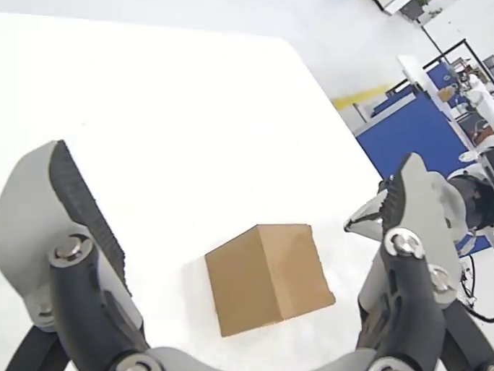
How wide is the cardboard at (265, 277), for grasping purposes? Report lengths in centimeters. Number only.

10.8

